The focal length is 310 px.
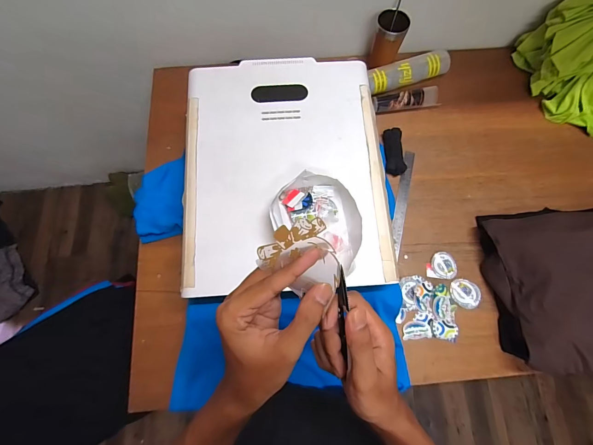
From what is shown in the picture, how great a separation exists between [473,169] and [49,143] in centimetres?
177.8

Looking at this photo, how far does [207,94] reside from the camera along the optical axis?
667 mm

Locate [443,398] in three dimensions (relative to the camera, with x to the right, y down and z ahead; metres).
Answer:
(0.644, 0.771, 1.344)

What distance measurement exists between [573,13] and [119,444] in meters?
2.121

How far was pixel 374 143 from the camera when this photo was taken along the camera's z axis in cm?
64.1

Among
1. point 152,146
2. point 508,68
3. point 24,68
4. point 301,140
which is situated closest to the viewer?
point 301,140

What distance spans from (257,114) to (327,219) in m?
0.279

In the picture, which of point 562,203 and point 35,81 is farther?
point 35,81

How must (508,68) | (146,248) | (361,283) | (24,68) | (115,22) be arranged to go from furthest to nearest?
(115,22) > (24,68) > (508,68) > (146,248) > (361,283)

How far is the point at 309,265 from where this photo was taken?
0.248 m

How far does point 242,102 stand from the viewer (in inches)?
26.10

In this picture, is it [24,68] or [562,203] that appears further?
[24,68]

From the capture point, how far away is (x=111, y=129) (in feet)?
5.317

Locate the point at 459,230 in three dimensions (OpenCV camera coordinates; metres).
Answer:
(0.400, 0.019, 0.750)

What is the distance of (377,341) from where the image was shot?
0.911 feet

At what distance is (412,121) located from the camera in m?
0.866

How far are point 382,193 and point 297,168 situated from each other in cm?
17.9

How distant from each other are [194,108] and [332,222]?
1.289ft

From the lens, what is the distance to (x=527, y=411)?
1332 mm

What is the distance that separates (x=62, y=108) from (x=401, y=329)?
5.608 feet

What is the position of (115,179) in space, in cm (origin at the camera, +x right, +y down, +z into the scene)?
(-91.6, -21.5, 154.7)

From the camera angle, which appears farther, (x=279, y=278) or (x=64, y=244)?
(x=64, y=244)

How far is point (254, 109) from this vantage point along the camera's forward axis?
2.166ft
